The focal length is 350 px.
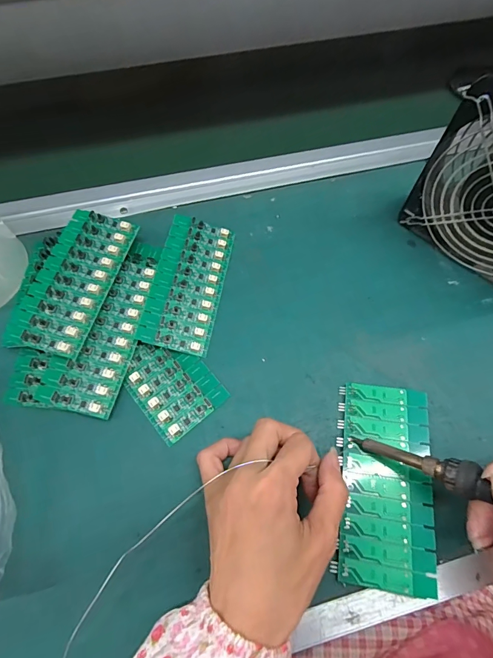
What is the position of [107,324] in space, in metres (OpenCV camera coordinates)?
(-0.121, -0.004, 0.308)

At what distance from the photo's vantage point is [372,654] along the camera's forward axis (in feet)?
1.05

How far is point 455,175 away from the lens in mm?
300

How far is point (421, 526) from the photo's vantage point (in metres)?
0.25

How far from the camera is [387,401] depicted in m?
0.29

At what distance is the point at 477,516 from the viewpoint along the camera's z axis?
21.9cm

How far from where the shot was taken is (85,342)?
295 millimetres

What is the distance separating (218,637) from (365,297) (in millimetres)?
276

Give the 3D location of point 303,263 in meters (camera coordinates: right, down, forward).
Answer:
(0.057, -0.065, 0.352)

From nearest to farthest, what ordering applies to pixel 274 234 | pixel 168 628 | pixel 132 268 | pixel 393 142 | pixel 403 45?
pixel 168 628, pixel 132 268, pixel 274 234, pixel 393 142, pixel 403 45

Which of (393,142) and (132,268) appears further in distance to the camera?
(393,142)

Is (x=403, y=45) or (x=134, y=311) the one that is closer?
(x=134, y=311)

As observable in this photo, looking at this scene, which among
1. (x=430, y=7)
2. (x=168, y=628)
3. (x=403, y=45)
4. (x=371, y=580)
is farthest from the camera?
(x=403, y=45)

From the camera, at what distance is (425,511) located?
0.823 feet

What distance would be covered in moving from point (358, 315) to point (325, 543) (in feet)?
0.64

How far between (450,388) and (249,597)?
22.7 cm

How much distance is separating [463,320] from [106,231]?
0.34m

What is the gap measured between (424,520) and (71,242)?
0.36 m

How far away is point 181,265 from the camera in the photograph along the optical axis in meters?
0.33

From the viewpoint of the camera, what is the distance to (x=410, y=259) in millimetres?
356

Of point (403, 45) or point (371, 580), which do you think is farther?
point (403, 45)

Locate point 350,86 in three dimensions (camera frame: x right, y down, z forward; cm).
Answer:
(18.9, -43.9, 63.9)

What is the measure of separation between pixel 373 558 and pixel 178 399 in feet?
0.59
